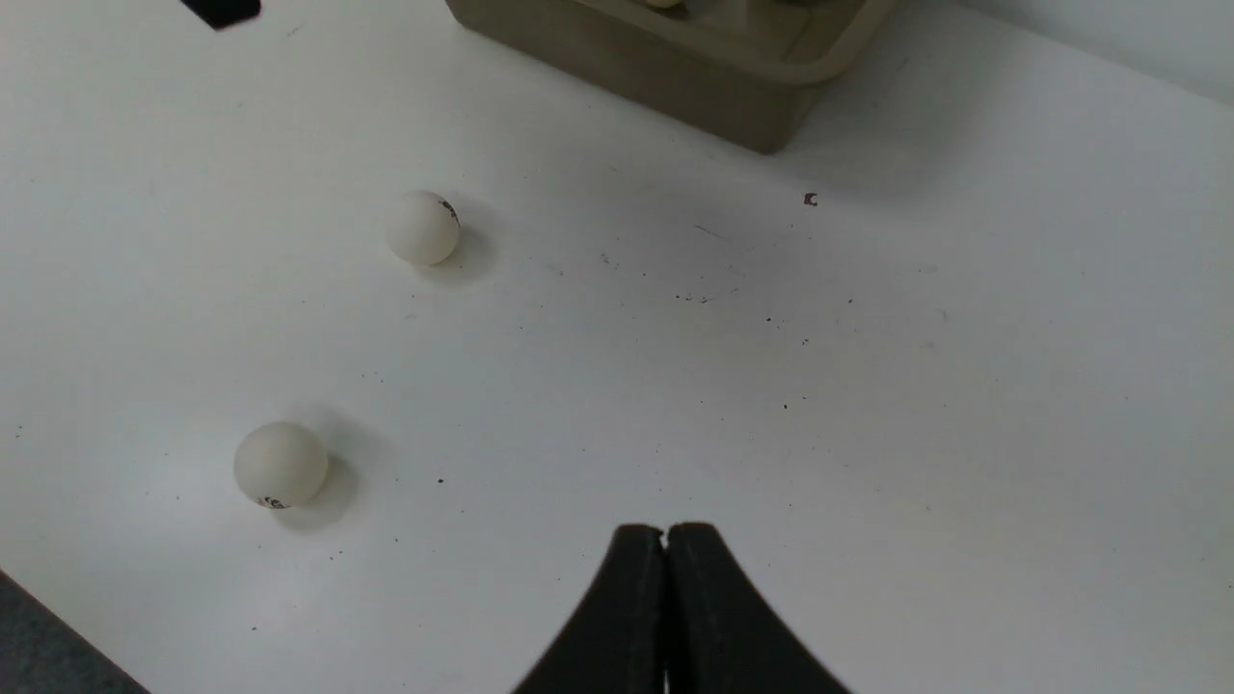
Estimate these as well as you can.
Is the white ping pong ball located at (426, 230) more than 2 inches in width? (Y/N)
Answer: N
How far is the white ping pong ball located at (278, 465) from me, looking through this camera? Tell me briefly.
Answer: About 16 inches from the camera.
